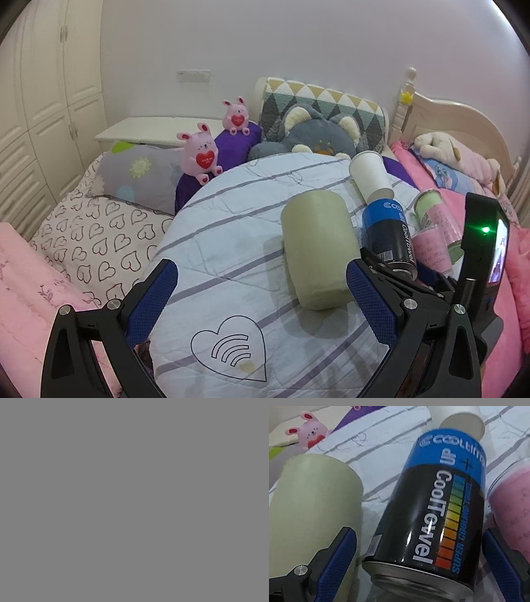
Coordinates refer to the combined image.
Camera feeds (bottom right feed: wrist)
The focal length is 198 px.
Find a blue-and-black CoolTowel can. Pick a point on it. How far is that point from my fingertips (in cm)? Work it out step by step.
Where the fingertips would meet: pixel (421, 533), depth ≈ 12.9 cm
Blue-and-black CoolTowel can: pixel (434, 516), depth ≈ 9.4 cm
Forward = object depth - fingertip depth = 9.4 - 12.9 = -3.5 cm
Right of the fingertips ≈ 0.6 cm
Down from the fingertips ≈ -1.9 cm
Total distance = sqrt(forward^2 + right^2 + down^2) = sqrt((-3.5)^2 + 0.6^2 + (-1.9)^2) = 4.0 cm
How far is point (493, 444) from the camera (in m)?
0.216
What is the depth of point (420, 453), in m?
0.131
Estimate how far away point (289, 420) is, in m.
1.316
